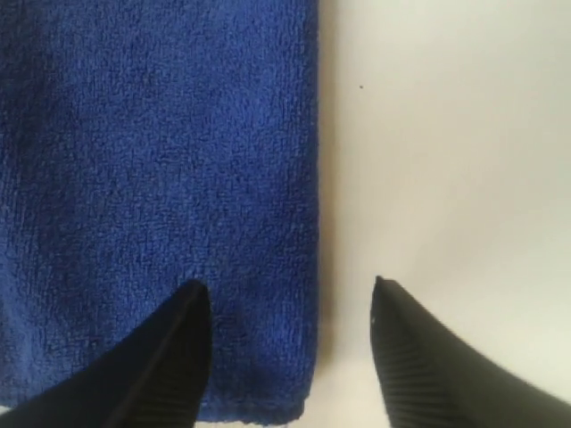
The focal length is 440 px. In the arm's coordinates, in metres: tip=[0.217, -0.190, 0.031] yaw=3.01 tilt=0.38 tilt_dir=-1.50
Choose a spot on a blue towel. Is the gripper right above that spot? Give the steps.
Blue towel: at (159, 119)
Going straight down, the gripper lands at: (291, 304)
Error right in the picture ≈ -0.040 m
Error up in the picture ≈ 0.054 m
Picture right, in the arm's axes = (cos(yaw), sin(yaw)) = (cos(3.01), sin(3.01)) = (-0.991, 0.131)
Picture up, in the arm's axes = (-sin(yaw), cos(yaw)) = (-0.131, -0.991)
Move = error right × picture right + error up × picture up = -0.040 × (-0.991, 0.131) + 0.054 × (-0.131, -0.991) = (0.033, -0.059) m
New position = tip + move = (0.217, -0.190) + (0.033, -0.059) = (0.250, -0.249) m
Length of the move = √(0.033² + (-0.059)²) = 0.068 m
Lined up (within 0.02 m)? 0.068 ≥ 0.02, so no
